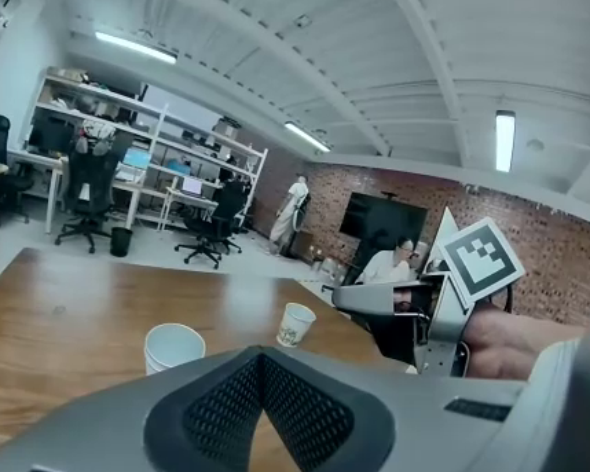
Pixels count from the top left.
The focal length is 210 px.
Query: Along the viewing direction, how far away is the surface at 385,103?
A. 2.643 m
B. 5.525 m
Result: A. 2.643 m
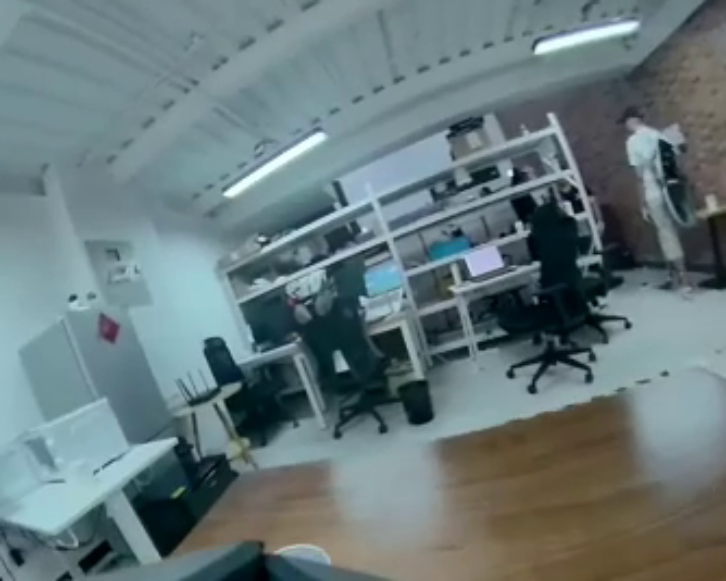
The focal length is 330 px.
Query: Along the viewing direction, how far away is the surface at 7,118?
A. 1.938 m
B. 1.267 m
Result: B. 1.267 m
